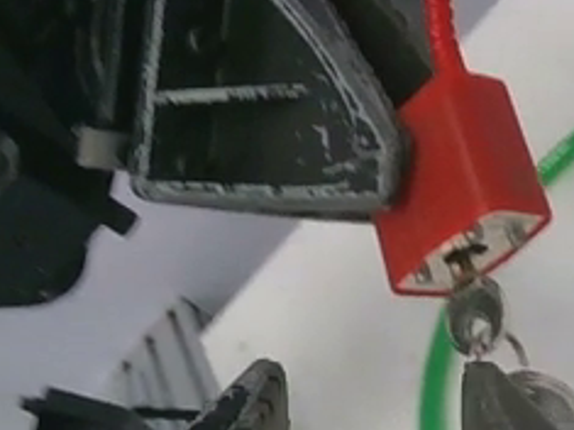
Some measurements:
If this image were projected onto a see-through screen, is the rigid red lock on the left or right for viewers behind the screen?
Left
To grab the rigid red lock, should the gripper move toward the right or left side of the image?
Right
